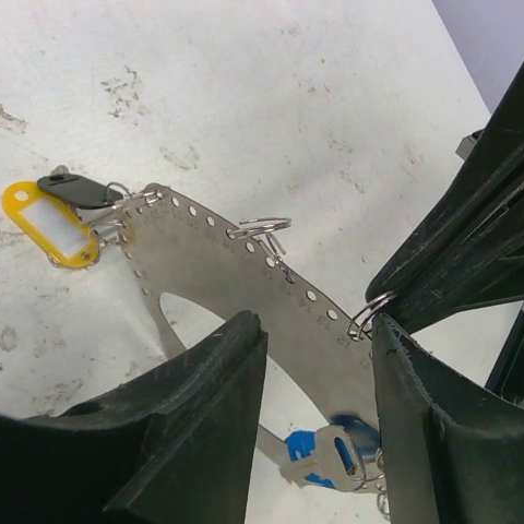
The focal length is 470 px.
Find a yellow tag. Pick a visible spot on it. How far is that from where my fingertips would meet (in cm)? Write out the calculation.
Where the fingertips would meet: pixel (315, 321), depth ≈ 14.9 cm
Yellow tag: pixel (39, 213), depth ≈ 21.7 cm
Ahead = object depth - fingertip depth = 21.7 - 14.9 = 6.8 cm
Right of the fingertips ≈ -13.0 cm
Down from the fingertips ≈ -4.2 cm
Straight-line distance = √(ahead² + right² + down²) = √(6.8² + (-13.0)² + (-4.2)²) = 15.3 cm
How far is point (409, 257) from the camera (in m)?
0.143
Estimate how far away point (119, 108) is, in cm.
26.9
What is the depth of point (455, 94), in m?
0.601
